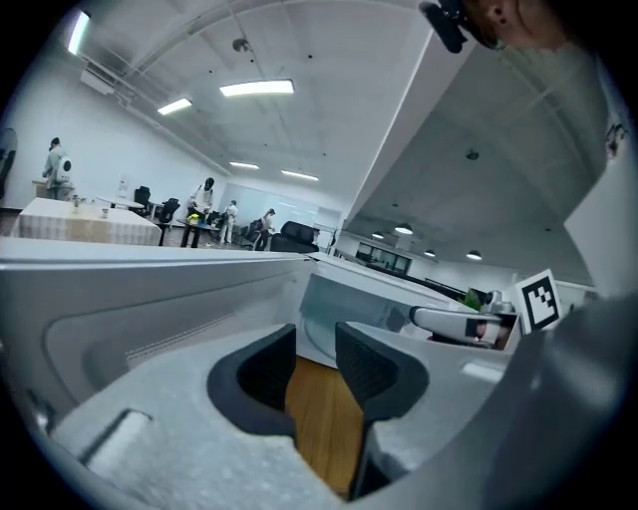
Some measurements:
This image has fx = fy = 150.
What's the depth to point (424, 317), in cm? -> Somewhere near 14.9 cm.
Compute the depth of point (236, 288) in camera coordinates. Measure in cm. -> Approximately 12.7 cm.
Range to point (436, 322), in cm? -> Close to 13.7 cm.
What is the depth value of point (367, 297), in cm? -> Close to 53.0 cm.
How far does point (200, 198) lie from the point of view of this shot, in cm? -> 231.5 cm from the camera.
Point (367, 283): more than 40 cm from the lens or not? -> no
